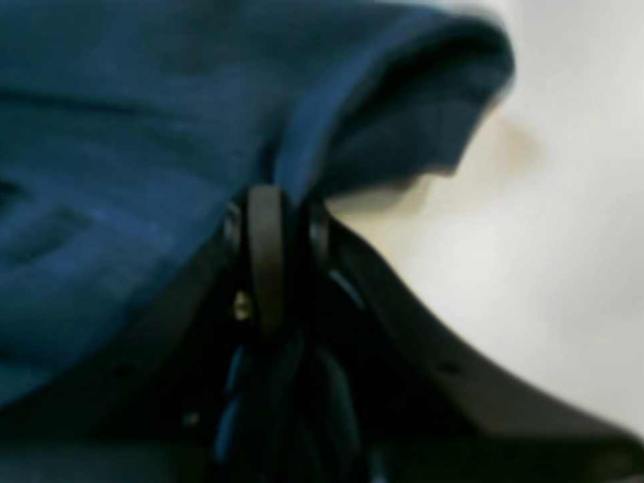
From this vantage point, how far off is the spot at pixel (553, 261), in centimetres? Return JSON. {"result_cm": 12.8}
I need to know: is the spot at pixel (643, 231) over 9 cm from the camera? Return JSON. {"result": true}
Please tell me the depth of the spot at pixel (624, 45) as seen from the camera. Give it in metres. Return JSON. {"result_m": 0.131}
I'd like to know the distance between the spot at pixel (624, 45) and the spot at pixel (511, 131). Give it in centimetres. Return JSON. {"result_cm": 4.9}
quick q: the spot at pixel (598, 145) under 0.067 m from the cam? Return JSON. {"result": false}
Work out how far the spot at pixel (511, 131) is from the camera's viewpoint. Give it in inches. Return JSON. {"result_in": 5.0}
